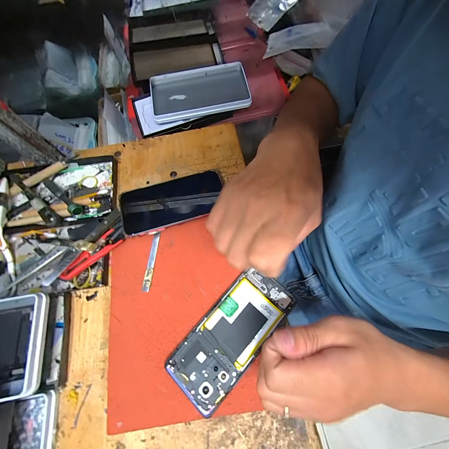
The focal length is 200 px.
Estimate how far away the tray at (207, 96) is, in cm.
38.1
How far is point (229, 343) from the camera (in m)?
0.236
